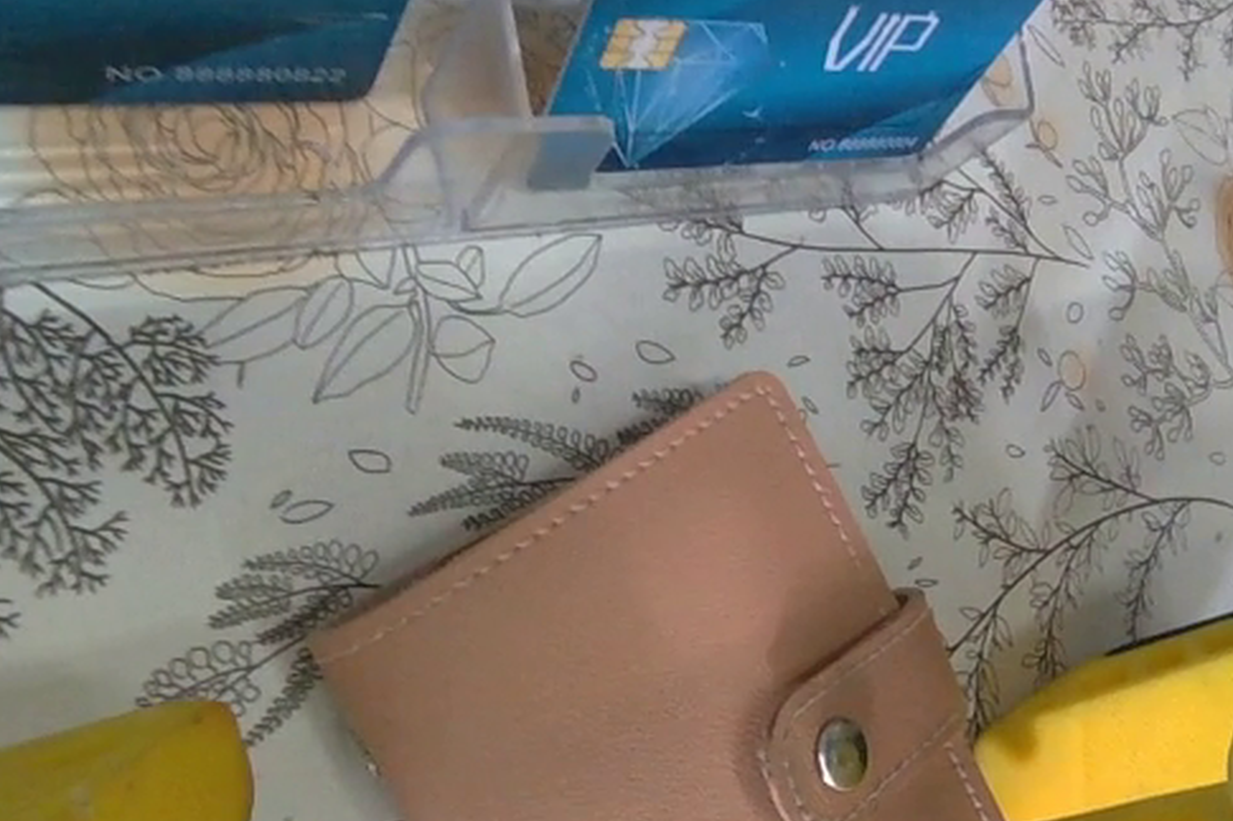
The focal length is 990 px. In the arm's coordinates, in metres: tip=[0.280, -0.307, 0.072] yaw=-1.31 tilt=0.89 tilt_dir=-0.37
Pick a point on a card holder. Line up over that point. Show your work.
Card holder: at (634, 733)
Going straight down, the gripper lands at: (563, 710)
Gap right in the image ≈ 0.009 m
Gap up in the image ≈ -0.004 m
Image right, in the arm's axes = (cos(yaw), sin(yaw)) = (cos(-1.31), sin(-1.31)) = (0.258, -0.966)
Image up, in the arm's axes = (-sin(yaw), cos(yaw)) = (0.966, 0.258)
Move = gap right × image right + gap up × image up = 0.009 × (0.258, -0.966) + (-0.004) × (0.966, 0.258) = (-0.002, -0.010) m
New position = tip + move = (0.280, -0.307) + (-0.002, -0.010) = (0.278, -0.317) m
Length of the move = √((-0.002)² + (-0.010)²) = 0.010 m
Lined up before the move (within 0.02 m)? 0.010 < 0.02, so yes
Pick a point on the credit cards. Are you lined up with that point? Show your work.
Credit cards: at (837, 21)
Going straight down, the gripper lands at: (563, 710)
Gap right in the image ≈ 0.033 m
Gap up in the image ≈ 0.097 m
Image right, in the arm's axes = (cos(yaw), sin(yaw)) = (cos(-1.31), sin(-1.31)) = (0.258, -0.966)
Image up, in the arm's axes = (-sin(yaw), cos(yaw)) = (0.966, 0.258)
Move = gap right × image right + gap up × image up = 0.033 × (0.258, -0.966) + 0.097 × (0.966, 0.258) = (0.102, -0.007) m
New position = tip + move = (0.280, -0.307) + (0.102, -0.007) = (0.382, -0.314) m
Length of the move = √(0.102² + (-0.007)²) = 0.102 m
Lined up (within 0.02 m)? 0.102 ≥ 0.02, so no
